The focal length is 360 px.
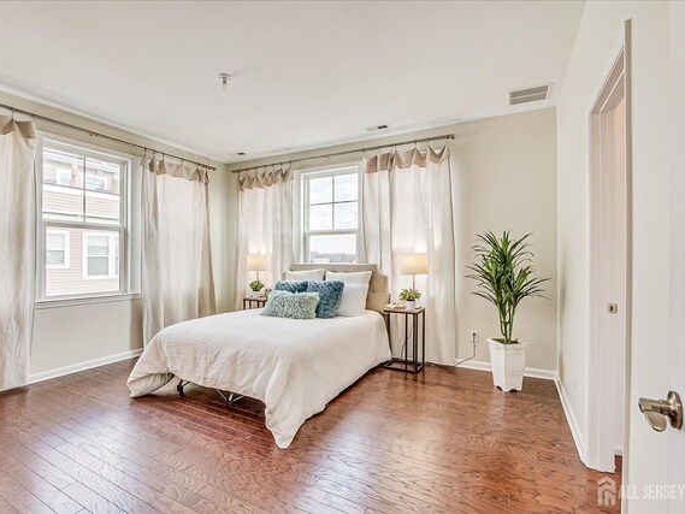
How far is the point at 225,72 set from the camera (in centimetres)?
278

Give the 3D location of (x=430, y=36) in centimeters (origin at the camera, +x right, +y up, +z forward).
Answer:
(58, 146, 237)

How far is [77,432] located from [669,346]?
3123 mm

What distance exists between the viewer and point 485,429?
8.04ft

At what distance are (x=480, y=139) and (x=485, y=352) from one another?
7.41 ft

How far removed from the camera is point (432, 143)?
402 cm

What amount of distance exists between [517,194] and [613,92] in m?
1.99

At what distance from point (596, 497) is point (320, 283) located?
105 inches

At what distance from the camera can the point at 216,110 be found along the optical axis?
351 centimetres

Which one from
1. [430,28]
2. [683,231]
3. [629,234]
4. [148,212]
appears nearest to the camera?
[683,231]

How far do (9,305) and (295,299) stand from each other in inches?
96.5

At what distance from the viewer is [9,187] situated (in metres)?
3.07

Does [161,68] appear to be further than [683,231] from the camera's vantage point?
Yes

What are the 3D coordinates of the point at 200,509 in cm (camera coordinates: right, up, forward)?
(-67, -119, 166)

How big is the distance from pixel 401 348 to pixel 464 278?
1065mm

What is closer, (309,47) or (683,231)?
(683,231)

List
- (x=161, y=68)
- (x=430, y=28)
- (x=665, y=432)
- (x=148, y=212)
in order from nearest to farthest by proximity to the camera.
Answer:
(x=665, y=432)
(x=430, y=28)
(x=161, y=68)
(x=148, y=212)

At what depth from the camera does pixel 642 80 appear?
3.90 ft

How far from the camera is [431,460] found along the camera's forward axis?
6.77 ft

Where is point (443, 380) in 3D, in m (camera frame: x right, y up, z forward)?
(0.97, -1.19, 3.43)

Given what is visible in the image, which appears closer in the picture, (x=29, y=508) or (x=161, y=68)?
(x=29, y=508)

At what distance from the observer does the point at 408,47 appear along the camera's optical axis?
2481 millimetres

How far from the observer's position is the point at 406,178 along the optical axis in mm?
4112
